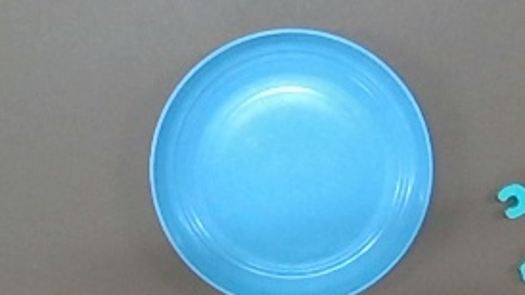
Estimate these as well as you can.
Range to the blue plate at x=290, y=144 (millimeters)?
~536 millimeters
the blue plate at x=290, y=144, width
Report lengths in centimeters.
~19.7 centimeters
